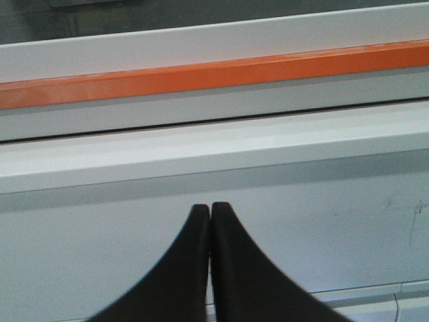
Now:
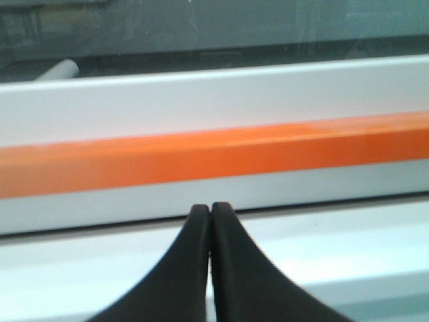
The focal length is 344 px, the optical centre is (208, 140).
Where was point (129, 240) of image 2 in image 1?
[181, 128]
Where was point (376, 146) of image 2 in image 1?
[330, 63]
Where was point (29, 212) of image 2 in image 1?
[124, 109]
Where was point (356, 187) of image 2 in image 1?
[323, 96]
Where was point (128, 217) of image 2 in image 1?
[180, 114]
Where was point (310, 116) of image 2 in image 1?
[290, 48]
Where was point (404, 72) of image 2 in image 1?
[348, 18]
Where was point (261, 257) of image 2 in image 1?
on the gripper
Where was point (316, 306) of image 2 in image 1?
on the gripper
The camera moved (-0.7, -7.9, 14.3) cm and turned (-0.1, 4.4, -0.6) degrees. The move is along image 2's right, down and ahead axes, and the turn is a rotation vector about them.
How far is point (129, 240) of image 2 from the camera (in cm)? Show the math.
Same point in image 1: (181, 128)
Lens distortion: small
With the camera's turn undone = (181, 128) rotated by (0.1, -4.4, 0.6) degrees = (154, 127)
Shift in y = 127 - 240 = -113 px
Pixels from centre = 127 - 140 = -13 px
Depth = (focal length * move down - pixels from centre * move ahead) / shift = (344 * (-7.9) - (-13) * 14.3) / (-113) = (-2717.6 - (-185.9)) / (-113) = -2531.7 / (-113) = 22.4 cm
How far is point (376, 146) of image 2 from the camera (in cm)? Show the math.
Same point in image 1: (330, 63)
Lens distortion: small
With the camera's turn undone = (330, 63) rotated by (0.1, -4.4, 0.6) degrees = (302, 65)
Shift in y = 65 - 146 = -81 px
Pixels from centre = 65 - 140 = -75 px
Depth = (focal length * move down - pixels from centre * move ahead) / shift = (344 * (-7.9) - (-75) * 14.3) / (-81) = (-2717.6 - (-1072.5)) / (-81) = -1645.1 / (-81) = 20.3 cm
